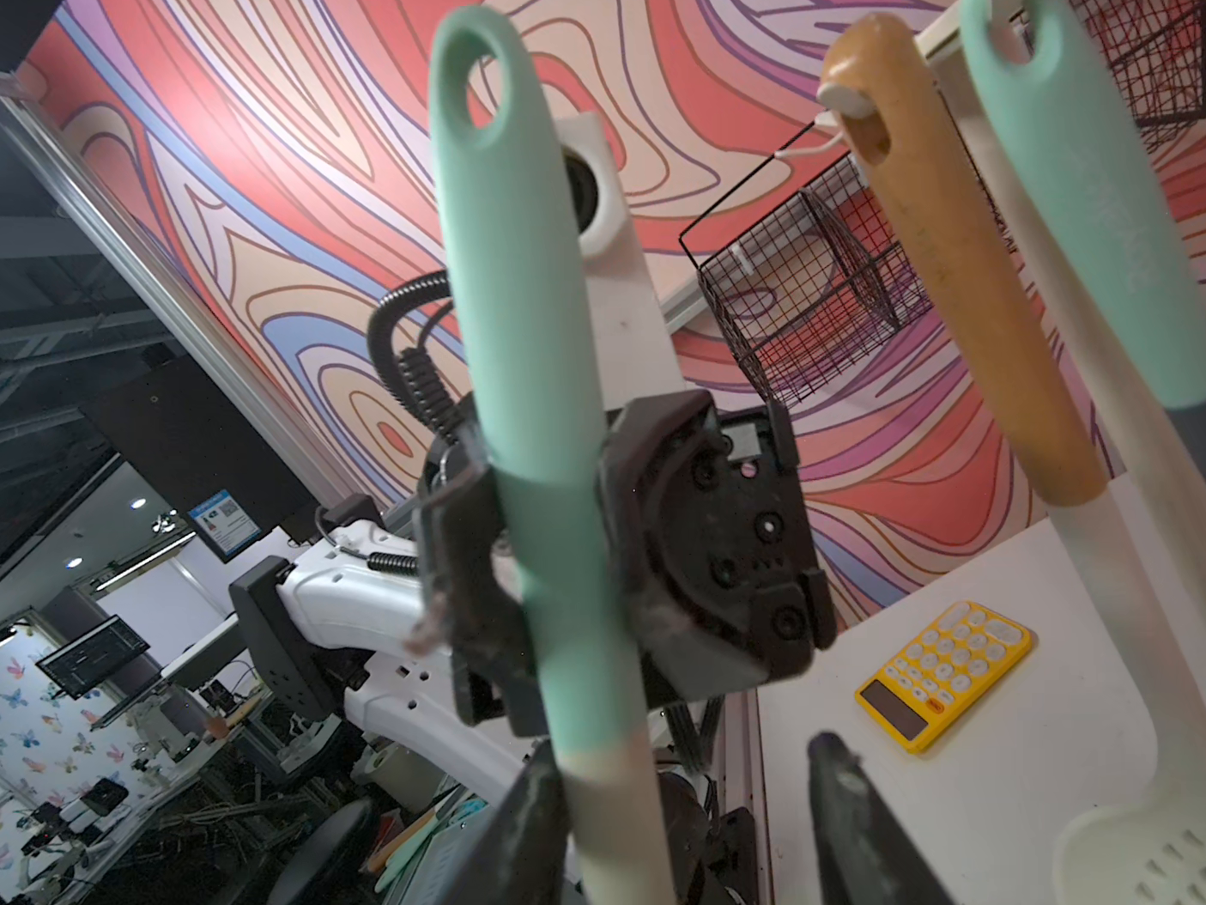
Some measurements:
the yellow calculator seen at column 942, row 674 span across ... 7 centimetres
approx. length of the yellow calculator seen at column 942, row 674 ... 14 centimetres
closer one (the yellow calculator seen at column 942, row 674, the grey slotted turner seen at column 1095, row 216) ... the grey slotted turner
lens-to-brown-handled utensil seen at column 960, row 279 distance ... 14 centimetres
